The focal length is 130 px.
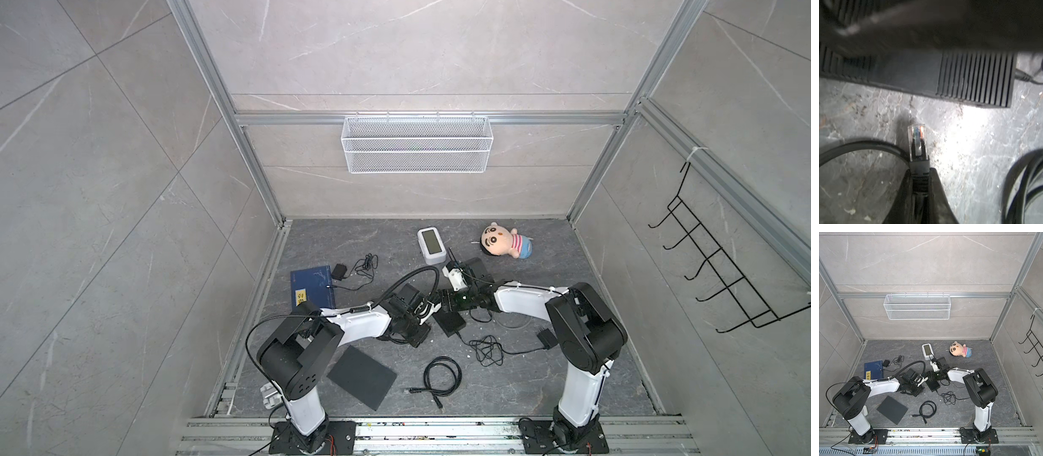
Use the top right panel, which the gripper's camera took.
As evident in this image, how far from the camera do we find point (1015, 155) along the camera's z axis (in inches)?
4.85

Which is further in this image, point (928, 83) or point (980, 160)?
point (980, 160)

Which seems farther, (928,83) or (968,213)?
(968,213)

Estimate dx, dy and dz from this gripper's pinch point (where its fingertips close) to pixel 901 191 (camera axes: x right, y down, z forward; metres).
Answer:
(-0.009, -0.003, -0.021)

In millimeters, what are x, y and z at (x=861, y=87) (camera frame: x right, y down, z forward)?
(-51, -17, 87)

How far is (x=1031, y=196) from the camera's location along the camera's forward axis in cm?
11.9

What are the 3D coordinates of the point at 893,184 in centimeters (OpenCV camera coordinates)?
(-2.9, 5.1, 9.6)

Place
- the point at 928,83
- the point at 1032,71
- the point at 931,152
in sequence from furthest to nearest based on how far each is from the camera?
1. the point at 1032,71
2. the point at 931,152
3. the point at 928,83

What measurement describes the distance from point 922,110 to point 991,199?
0.096m

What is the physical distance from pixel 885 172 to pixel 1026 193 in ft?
0.370

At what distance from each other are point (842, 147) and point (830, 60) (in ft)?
0.178

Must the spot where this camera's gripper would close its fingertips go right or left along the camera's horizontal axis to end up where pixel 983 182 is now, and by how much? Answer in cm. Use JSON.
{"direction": "right", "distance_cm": 5.4}

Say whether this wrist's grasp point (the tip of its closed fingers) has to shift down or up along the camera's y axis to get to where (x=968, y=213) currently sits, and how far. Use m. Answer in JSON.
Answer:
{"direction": "down", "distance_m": 0.033}

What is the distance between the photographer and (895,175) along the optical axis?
96 millimetres

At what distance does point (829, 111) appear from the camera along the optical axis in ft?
0.269

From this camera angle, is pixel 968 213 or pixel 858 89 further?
pixel 968 213

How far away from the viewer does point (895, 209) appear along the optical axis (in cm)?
6.5

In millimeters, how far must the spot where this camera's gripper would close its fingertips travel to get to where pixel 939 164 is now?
19

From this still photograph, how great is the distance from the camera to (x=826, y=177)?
3.30 inches

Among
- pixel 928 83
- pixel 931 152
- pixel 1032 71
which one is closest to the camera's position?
pixel 928 83

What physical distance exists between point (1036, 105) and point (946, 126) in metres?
0.091

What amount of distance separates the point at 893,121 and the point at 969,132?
6.4 cm

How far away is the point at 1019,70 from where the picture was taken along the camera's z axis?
12.1cm

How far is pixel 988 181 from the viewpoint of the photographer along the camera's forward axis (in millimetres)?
117

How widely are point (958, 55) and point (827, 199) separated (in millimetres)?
127

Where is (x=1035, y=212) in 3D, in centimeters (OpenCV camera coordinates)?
(9.7, 8.8, 13.1)

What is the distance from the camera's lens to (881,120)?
9.1cm
